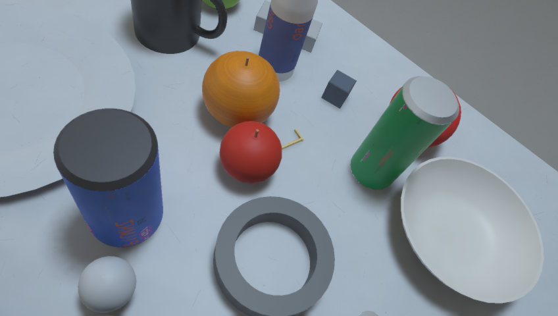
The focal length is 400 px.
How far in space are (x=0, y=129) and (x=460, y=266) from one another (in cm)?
47.8

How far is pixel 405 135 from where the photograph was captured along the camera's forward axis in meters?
0.35

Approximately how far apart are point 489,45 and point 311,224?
2.24 meters

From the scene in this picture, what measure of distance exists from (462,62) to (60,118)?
2082mm

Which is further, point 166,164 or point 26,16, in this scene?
point 26,16

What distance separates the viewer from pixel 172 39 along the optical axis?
1.517 ft

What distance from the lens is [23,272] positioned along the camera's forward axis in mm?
326

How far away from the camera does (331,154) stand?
45.5 cm

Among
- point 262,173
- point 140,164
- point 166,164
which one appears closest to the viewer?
point 140,164

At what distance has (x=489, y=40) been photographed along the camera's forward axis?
221.1 centimetres

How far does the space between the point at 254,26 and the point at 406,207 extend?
0.30 m

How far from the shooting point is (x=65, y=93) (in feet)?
1.37

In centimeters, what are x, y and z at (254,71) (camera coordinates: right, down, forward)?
(-2.4, -8.6, 39.3)

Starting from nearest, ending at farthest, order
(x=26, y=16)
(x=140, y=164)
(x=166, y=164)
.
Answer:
(x=140, y=164) → (x=166, y=164) → (x=26, y=16)

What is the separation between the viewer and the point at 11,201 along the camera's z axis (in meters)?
0.35

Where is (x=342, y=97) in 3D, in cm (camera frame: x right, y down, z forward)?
(7.6, -7.3, 47.6)

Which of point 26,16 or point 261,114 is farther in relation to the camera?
point 26,16

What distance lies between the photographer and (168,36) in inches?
17.99

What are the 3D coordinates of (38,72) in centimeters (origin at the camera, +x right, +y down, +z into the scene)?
(-25.7, -9.2, 42.3)

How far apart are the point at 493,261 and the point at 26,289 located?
0.44m

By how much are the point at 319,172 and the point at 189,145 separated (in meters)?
0.14

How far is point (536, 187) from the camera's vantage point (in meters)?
0.50
